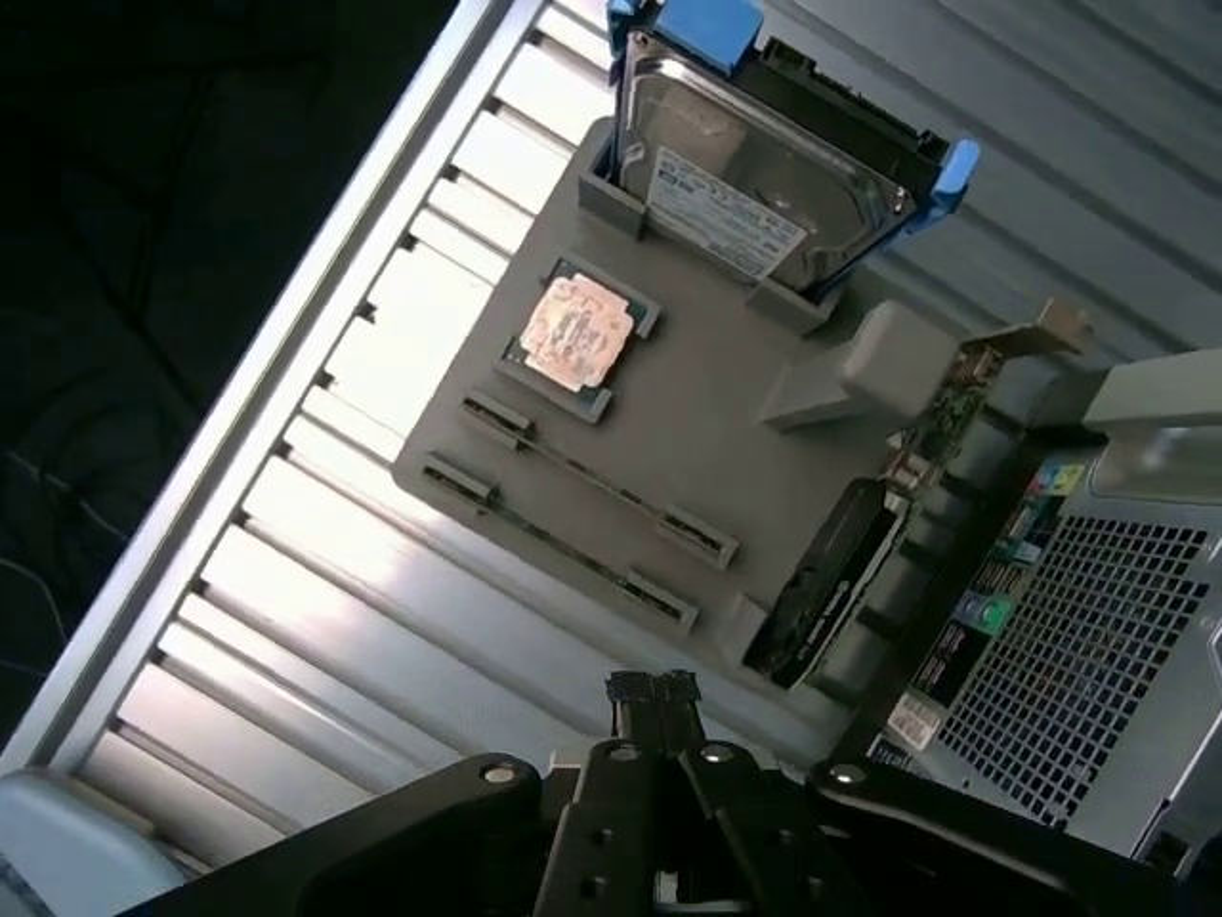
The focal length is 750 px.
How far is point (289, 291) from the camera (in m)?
0.37
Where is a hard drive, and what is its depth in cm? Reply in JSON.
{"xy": [760, 163], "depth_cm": 24.2}
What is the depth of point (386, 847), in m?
0.08
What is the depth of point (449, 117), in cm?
36.9
